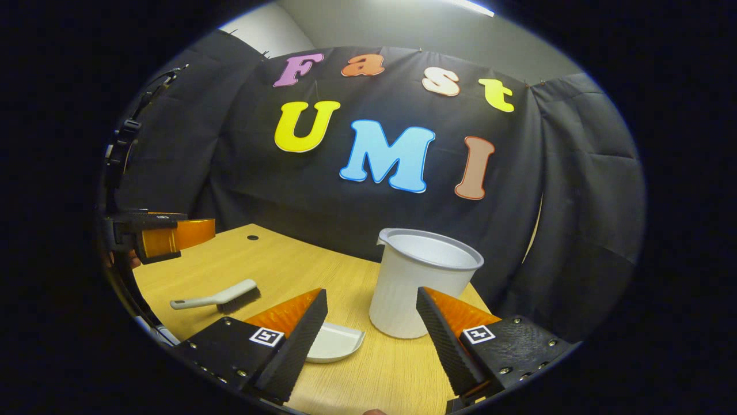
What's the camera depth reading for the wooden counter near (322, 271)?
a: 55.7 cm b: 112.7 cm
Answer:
a
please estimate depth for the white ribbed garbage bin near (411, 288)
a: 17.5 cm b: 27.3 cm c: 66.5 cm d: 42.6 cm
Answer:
b
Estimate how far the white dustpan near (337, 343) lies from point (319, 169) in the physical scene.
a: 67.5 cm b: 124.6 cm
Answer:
a
